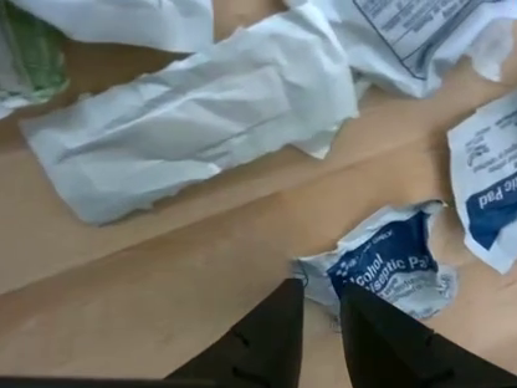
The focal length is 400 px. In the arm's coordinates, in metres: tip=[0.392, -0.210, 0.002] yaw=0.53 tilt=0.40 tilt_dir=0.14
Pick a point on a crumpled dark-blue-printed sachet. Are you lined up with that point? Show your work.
Crumpled dark-blue-printed sachet: pixel (384, 259)
Spot straight below the gripper: (314, 298)
Error right in the image ≈ 0.017 m
Error up in the image ≈ 0.013 m
Image right, in the arm's axes = (cos(yaw), sin(yaw)) = (cos(0.53), sin(0.53)) = (0.863, 0.506)
Image up, in the arm's axes = (-sin(yaw), cos(yaw)) = (-0.506, 0.863)
Move = error right × image right + error up × image up = 0.017 × (0.863, 0.506) + 0.013 × (-0.506, 0.863) = (0.008, 0.020) m
New position = tip + move = (0.392, -0.210) + (0.008, 0.020) = (0.400, -0.190) m
Length of the move = √(0.008² + 0.020²) = 0.022 m
Lined up (within 0.02 m)? 0.022 ≥ 0.02, so no
